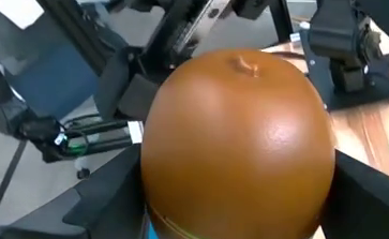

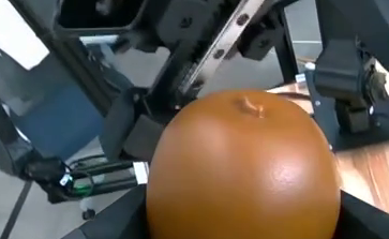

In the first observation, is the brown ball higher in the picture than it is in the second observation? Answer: Yes.
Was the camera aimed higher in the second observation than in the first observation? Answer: Yes.
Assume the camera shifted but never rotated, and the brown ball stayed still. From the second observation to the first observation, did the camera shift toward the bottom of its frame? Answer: Yes.
